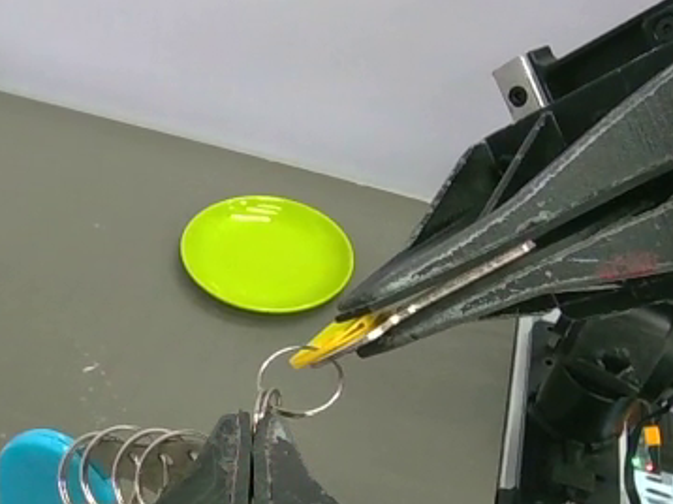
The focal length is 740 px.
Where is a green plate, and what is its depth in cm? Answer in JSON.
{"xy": [269, 254], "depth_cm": 65.6}
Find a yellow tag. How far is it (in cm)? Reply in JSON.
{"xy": [344, 333], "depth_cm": 17.0}
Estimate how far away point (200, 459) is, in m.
0.12
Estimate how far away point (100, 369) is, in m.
0.56
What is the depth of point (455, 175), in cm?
20.1
